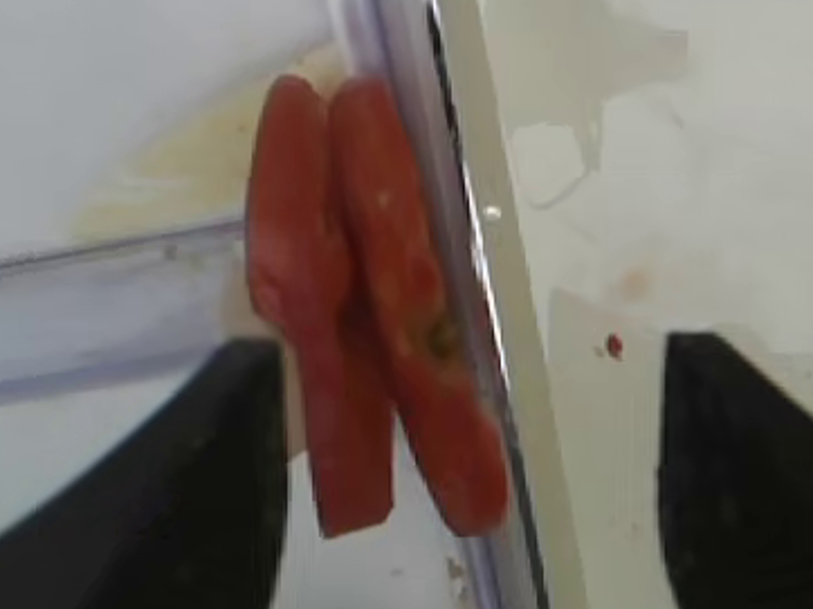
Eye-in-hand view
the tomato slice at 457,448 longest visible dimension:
9 cm.
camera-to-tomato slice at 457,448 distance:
20 cm.
